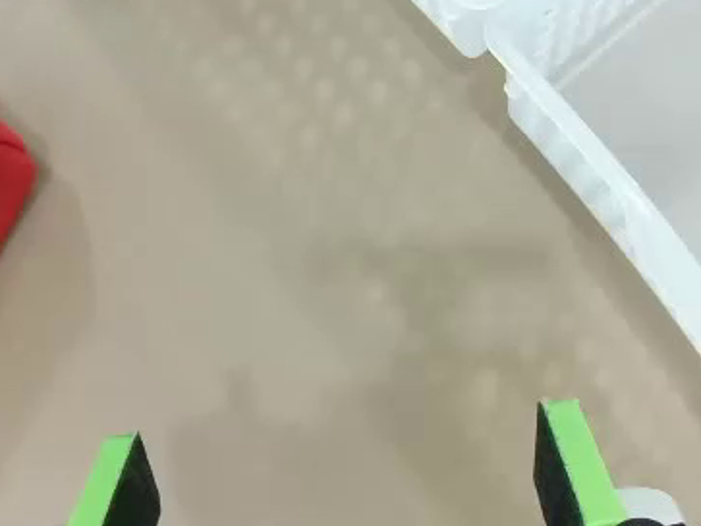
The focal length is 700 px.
<question>Say the depth of the spot at pixel (336,60).</question>
<answer>0.26 meters</answer>
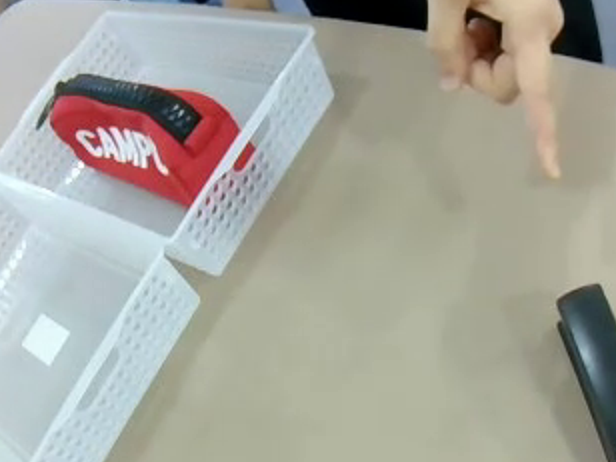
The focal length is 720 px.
<question>Say the depth of the spot at pixel (339,201).</question>
<answer>0.56 meters</answer>
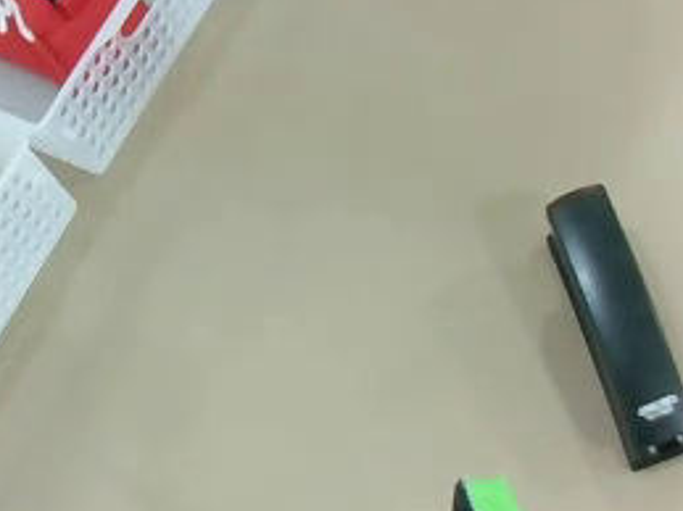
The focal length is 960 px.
<question>Say the depth of the spot at pixel (504,451).</question>
<answer>0.42 meters</answer>
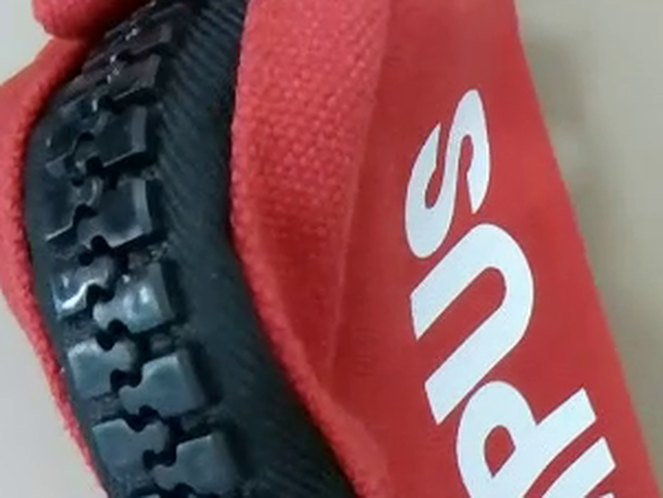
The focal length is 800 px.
<question>Say the depth of the spot at pixel (214,492).</question>
<answer>0.07 meters</answer>
